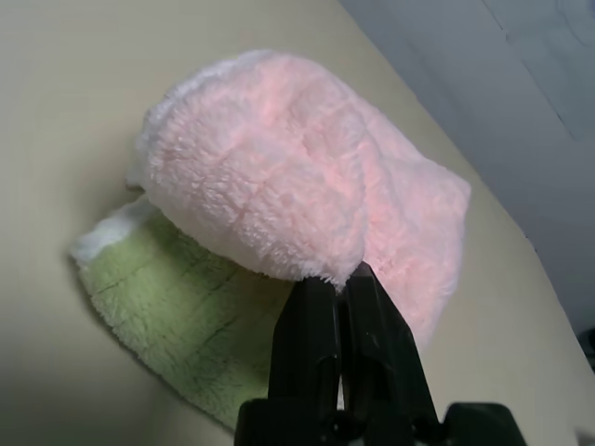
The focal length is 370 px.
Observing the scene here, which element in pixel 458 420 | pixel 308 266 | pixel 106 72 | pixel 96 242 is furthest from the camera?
pixel 106 72

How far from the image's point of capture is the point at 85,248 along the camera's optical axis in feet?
0.450

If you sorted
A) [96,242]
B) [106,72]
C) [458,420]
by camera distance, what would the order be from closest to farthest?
[458,420], [96,242], [106,72]

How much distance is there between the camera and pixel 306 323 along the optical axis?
83 millimetres

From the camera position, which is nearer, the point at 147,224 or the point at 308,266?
the point at 308,266

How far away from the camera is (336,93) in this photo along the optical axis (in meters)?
0.126

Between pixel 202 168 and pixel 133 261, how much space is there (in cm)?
6.4

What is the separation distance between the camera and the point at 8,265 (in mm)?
129

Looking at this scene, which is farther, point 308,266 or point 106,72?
point 106,72

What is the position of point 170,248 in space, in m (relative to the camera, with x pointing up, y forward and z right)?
(-0.008, 0.152, -0.053)

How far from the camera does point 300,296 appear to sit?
0.093 meters

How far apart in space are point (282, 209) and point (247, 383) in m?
0.089

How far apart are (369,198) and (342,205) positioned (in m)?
0.021

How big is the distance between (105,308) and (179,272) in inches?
1.18

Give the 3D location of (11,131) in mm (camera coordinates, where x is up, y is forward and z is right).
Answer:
(42, 154, -122)

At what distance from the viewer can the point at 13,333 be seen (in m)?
0.121

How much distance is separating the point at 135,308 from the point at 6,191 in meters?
0.068

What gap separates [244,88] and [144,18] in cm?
21.4

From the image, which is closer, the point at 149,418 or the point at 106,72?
the point at 149,418

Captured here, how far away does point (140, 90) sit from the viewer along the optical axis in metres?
0.223

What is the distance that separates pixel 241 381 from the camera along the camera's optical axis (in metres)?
0.151

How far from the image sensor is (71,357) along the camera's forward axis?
130 millimetres

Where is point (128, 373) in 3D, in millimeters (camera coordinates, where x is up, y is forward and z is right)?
(-57, 142, -66)
